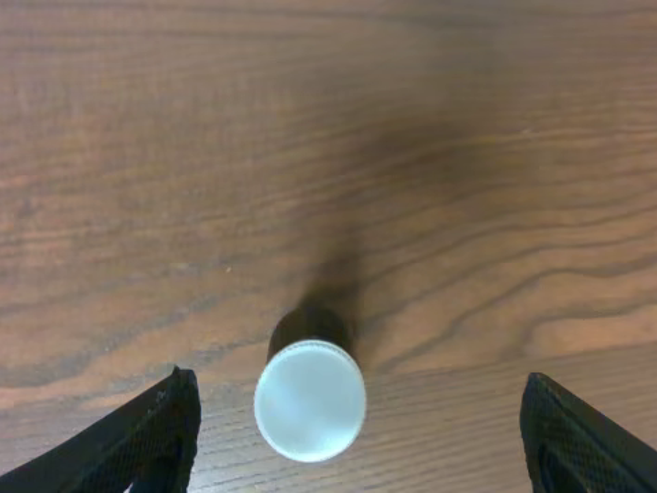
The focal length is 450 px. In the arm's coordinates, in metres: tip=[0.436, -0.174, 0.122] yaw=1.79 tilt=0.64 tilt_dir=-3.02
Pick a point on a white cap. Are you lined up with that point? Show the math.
White cap: pixel (311, 395)
Where the gripper would land, going straight down: (353, 394)
Gap right in the picture ≈ -0.011 m
Gap up in the picture ≈ -0.001 m
Picture right, in the arm's axes = (cos(yaw), sin(yaw)) = (cos(1.79), sin(1.79)) = (-0.217, 0.976)
Picture up, in the arm's axes = (-sin(yaw), cos(yaw)) = (-0.976, -0.217)
Move = gap right × picture right + gap up × picture up = -0.011 × (-0.217, 0.976) + (-0.001) × (-0.976, -0.217) = (0.003, -0.011) m
Target = tip + move = (0.436, -0.174) + (0.003, -0.011) = (0.439, -0.185) m
Length of the move = √(0.003² + (-0.011)²) = 0.011 m
Lined up (within 0.02 m)? 0.011 < 0.02, so yes
